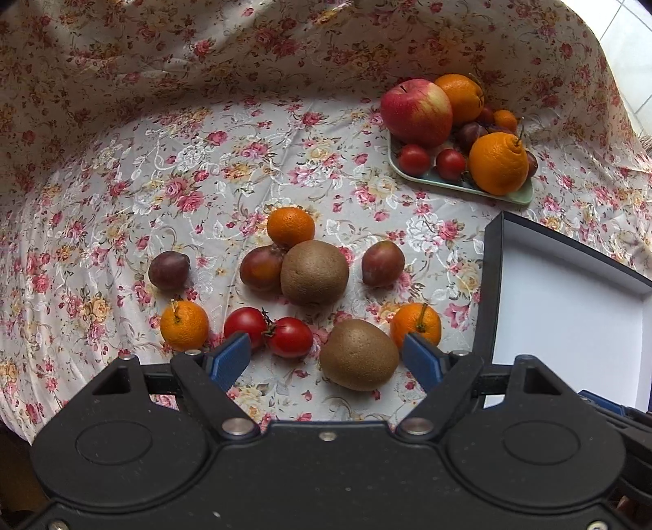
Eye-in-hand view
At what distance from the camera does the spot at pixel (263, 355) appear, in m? Looks like 0.237 metres.
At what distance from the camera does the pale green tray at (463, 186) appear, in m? Looks like 0.301 metres.
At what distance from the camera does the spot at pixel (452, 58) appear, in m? Looks like 0.280 metres.
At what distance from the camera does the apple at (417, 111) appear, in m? Looks like 0.253 metres.
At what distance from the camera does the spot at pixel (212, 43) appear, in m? Looks like 0.264 metres.
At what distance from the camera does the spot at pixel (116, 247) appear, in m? Looks like 0.262 metres.
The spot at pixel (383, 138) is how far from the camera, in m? Roughly 0.320 metres from the viewpoint.
